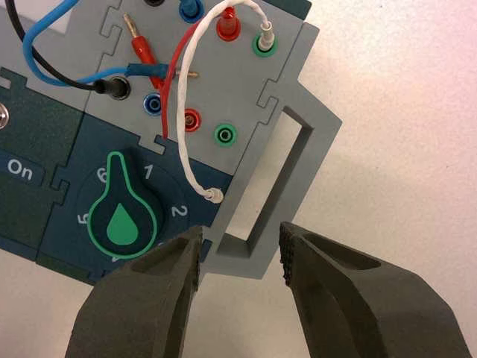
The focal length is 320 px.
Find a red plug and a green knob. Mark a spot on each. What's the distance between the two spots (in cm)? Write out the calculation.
Red plug: pixel (229, 25), depth: about 17.1 cm
Green knob: pixel (126, 212), depth: about 18.2 cm
Difference across the image: about 11.8 cm
Depth difference = 18.2 - 17.1 = 1.1 cm
Total distance = sqrt(difference across the image^2 + depth difference^2) = sqrt(11.8^2 + 1.1^2) = 11.9 cm
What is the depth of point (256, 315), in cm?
31.9
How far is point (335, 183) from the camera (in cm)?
28.7
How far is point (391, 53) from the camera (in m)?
0.261
